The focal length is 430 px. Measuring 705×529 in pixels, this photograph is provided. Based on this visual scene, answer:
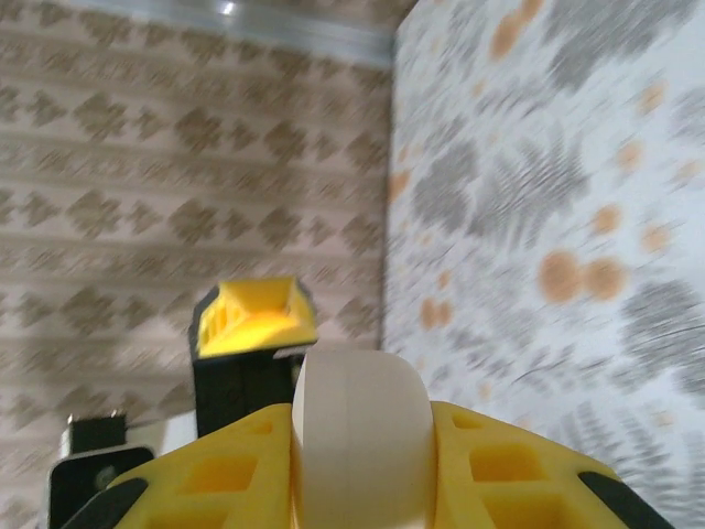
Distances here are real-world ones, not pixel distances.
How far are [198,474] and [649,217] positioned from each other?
0.285 m

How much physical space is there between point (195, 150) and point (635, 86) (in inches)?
22.91

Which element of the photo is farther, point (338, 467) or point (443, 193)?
point (443, 193)

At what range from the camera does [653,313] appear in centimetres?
25.2

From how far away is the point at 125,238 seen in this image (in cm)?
63.4

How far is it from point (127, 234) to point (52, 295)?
0.132m

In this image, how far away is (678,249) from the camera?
24.1 centimetres

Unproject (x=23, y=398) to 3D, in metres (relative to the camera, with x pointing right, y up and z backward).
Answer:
(-0.465, -0.188, -0.595)

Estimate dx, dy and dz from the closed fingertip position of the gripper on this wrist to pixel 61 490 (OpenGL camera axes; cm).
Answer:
(-11.8, -5.4, -7.5)

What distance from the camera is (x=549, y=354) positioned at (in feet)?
1.087

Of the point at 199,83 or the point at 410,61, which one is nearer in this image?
the point at 410,61

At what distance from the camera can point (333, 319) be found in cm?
72.7

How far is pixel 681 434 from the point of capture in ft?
0.768

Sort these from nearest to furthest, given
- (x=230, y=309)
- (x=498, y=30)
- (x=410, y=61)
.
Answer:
(x=230, y=309) → (x=498, y=30) → (x=410, y=61)

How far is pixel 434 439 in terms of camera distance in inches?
2.96

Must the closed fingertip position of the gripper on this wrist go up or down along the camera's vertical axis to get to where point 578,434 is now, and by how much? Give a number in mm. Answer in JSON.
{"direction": "down", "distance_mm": 84}

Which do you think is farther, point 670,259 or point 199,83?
point 199,83

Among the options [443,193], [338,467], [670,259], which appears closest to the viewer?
[338,467]

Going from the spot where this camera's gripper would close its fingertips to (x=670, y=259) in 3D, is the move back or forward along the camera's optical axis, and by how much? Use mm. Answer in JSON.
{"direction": "forward", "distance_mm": 152}

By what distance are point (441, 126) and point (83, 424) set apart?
1.522 ft

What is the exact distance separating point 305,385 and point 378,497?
0.075 feet

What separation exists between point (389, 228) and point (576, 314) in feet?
1.249

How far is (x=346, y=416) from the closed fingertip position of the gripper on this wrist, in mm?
20

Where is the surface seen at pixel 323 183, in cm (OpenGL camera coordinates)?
(-5.4, 13.5, -72.2)

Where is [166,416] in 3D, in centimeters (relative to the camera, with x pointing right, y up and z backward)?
(-28.7, -23.1, -65.0)

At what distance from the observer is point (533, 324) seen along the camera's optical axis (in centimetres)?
34.9

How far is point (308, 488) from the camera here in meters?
0.069
